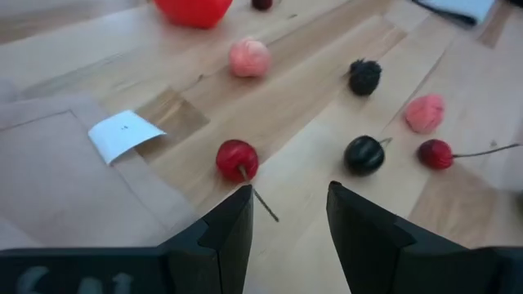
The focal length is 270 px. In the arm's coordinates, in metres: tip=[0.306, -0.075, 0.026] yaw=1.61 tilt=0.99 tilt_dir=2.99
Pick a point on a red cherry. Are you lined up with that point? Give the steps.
Red cherry: pixel (237, 155)
Spot straight below the gripper: (260, 230)
Gap right in the image ≈ -0.018 m
Gap up in the image ≈ 0.034 m
Image right, in the arm's axes = (cos(yaw), sin(yaw)) = (cos(1.61), sin(1.61)) = (-0.039, 0.999)
Image up, in the arm's axes = (-sin(yaw), cos(yaw)) = (-0.999, -0.039)
Move = gap right * image right + gap up * image up = -0.018 * (-0.039, 0.999) + 0.034 * (-0.999, -0.039) = (-0.033, -0.019) m
Goal = tip + move = (0.306, -0.075) + (-0.033, -0.019) = (0.273, -0.094) m
Distance to move = sqrt((-0.033)^2 + (-0.019)^2) = 0.038 m
Lined up (within 0.02 m)? 0.038 >= 0.02, so no
